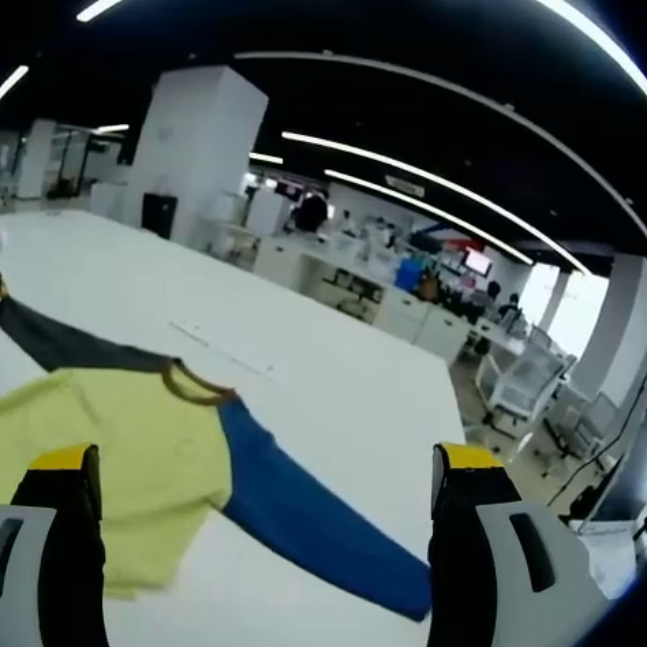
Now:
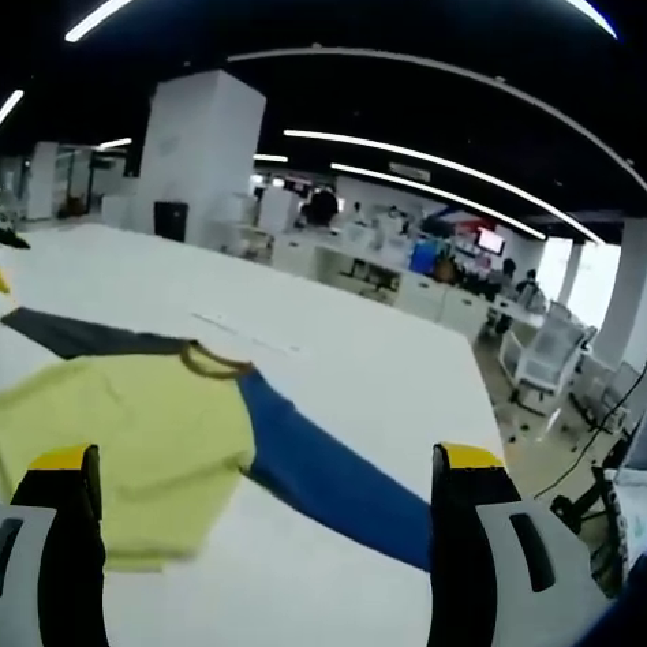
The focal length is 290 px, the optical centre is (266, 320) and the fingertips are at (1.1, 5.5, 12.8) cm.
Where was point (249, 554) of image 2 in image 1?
[221, 590]
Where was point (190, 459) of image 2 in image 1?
[166, 491]
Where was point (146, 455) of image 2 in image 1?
[123, 484]
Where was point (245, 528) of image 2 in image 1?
[219, 564]
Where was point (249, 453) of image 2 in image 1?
[225, 491]
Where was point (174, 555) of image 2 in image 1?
[147, 586]
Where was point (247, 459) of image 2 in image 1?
[223, 497]
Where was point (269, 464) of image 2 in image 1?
[245, 503]
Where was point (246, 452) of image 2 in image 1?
[223, 490]
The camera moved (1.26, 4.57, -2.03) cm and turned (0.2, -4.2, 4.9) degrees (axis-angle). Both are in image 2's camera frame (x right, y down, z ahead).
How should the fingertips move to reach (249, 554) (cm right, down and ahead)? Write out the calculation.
In image 1: (221, 590)
Lens distortion: too large to triangulate
Estimated depth ~ 20.9 cm
Right of the camera ~ -1.6 cm
Down from the camera ~ 22.3 cm
Offset = (right, down, depth) - fingertips = (-1.6, 22.3, 20.9) - (1.1, 5.5, 12.8) = (-2.7, 16.8, 8.1) cm
Would closing now pinch that exact spot? no
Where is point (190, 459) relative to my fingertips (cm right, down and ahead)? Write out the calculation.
In image 1: (166, 491)
Lens distortion: too large to triangulate
Estimated depth ~ 30.3 cm
Right of the camera ~ -8.8 cm
Down from the camera ~ 16.2 cm
Offset = (right, down, depth) - fingertips = (-8.8, 16.2, 30.3) - (1.1, 5.5, 12.8) = (-9.9, 10.7, 17.5) cm
Would closing now pinch that exact spot? no
